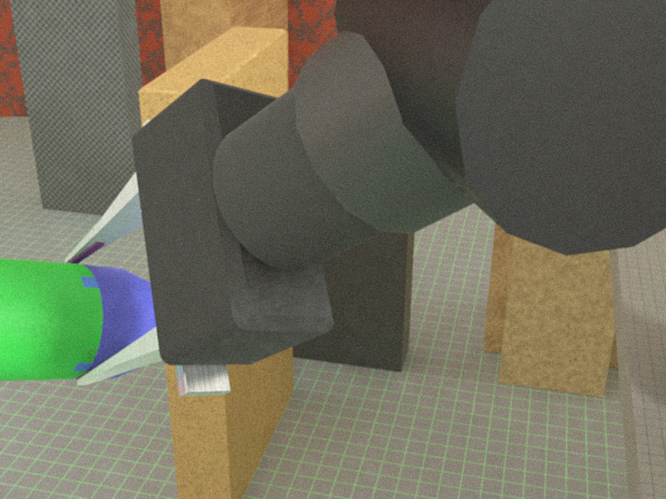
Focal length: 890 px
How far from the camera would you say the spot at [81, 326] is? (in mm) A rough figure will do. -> Approx. 435 millimeters.
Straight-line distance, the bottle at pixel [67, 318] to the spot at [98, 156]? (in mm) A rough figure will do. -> Approx. 2362 millimeters.
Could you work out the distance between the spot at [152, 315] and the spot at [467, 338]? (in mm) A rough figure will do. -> Approx. 1761 millimeters.
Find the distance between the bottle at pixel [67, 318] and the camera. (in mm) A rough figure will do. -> Approx. 431 millimeters.
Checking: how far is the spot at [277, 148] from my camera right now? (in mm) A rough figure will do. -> Approx. 307 millimeters.
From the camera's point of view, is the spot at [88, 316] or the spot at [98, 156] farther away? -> The spot at [98, 156].
